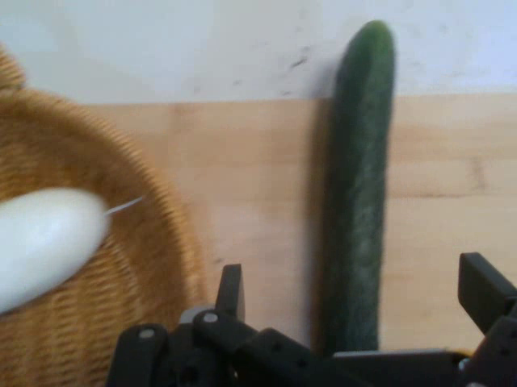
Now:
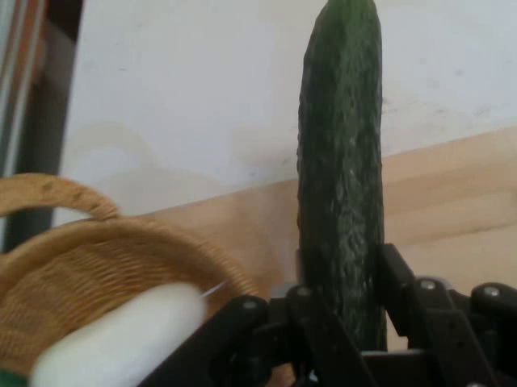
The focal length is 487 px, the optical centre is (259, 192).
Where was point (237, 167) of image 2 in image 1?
[177, 76]
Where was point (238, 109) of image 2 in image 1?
[190, 10]
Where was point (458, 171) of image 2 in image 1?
[422, 129]
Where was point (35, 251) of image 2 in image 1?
out of view
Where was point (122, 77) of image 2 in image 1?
out of view
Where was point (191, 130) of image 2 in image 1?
[129, 21]
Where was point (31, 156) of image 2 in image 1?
out of view
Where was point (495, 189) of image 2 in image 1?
[456, 155]
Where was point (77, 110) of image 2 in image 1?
out of view
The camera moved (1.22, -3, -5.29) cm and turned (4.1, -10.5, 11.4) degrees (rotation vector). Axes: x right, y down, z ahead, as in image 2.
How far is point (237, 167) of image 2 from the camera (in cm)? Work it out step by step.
In image 1: (177, 76)
Lens distortion: small
With the camera's turn undone = (177, 76) rotated by (-4.1, 10.5, -11.4) degrees = (250, 123)
Disparity in y = 123 − 167 = -44 px
Pixels from centre = 123 − 192 = -69 px
Depth = (focal length × move down − pixels from centre × move ahead) ÷ disparity = (487 × (-3) − (-69) × (-5.29)) ÷ (-44) = (-1461 − 365.01) ÷ (-44) = -1826.01 ÷ (-44) = 41.5 cm
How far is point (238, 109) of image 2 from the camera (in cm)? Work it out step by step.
In image 1: (190, 10)
Lens distortion: small
With the camera's turn undone = (190, 10) rotated by (-4.1, 10.5, -11.4) degrees = (250, 59)
Disparity in y = 59 − 109 = -50 px
Pixels from centre = 59 − 192 = -133 px
Depth = (focal length × move down − pixels from centre × move ahead) ÷ disparity = (487 × (-3) − (-133) × (-5.29)) ÷ (-50) = (-1461 − 703.57) ÷ (-50) = -2164.57 ÷ (-50) = 43.3 cm
